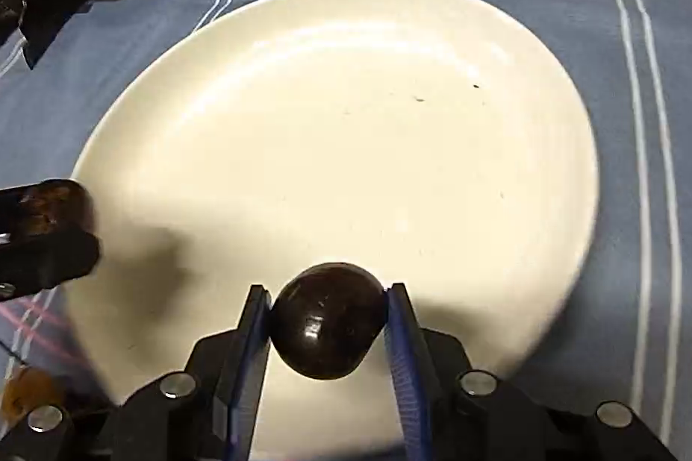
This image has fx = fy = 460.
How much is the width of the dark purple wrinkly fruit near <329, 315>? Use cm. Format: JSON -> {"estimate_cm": 2.7}
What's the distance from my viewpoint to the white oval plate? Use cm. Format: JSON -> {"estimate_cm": 22.1}
